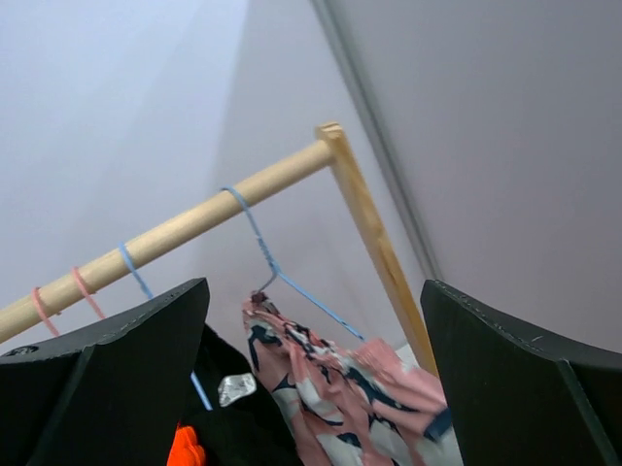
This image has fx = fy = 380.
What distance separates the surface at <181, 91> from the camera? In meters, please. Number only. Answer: 0.642
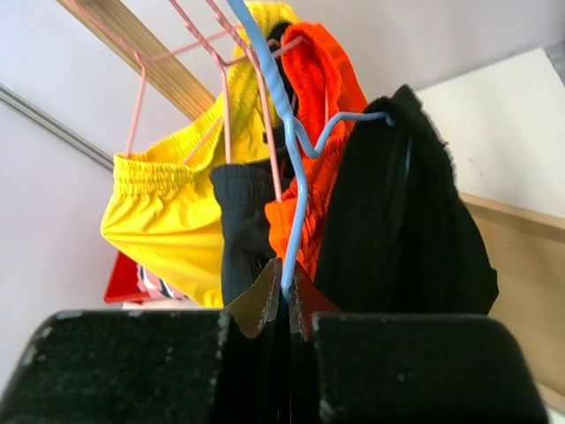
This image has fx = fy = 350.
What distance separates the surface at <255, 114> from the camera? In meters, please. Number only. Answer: 0.493
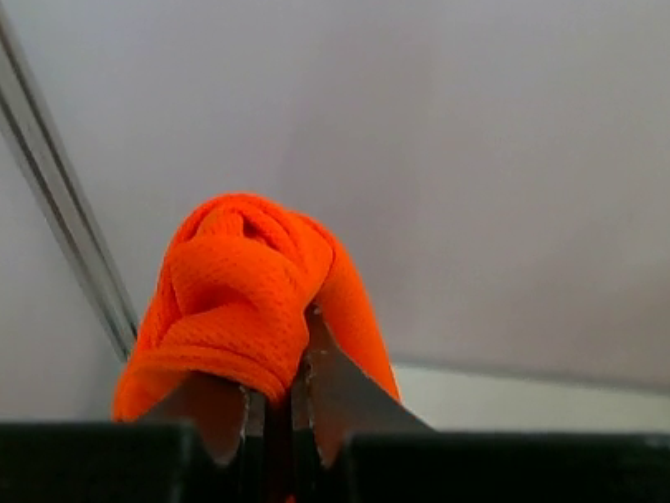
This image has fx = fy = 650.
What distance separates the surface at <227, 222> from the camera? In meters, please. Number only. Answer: 0.113
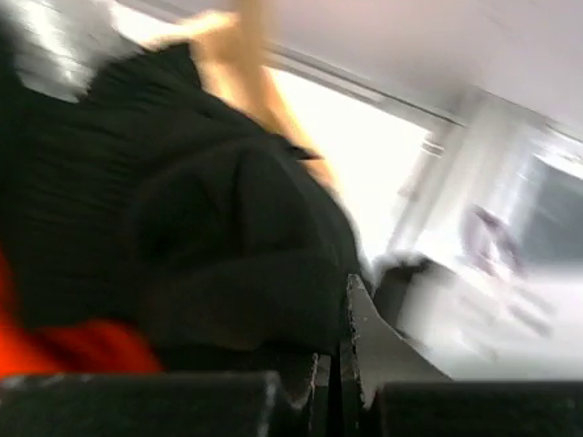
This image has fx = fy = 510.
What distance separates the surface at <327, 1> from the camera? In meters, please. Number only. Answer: 0.540
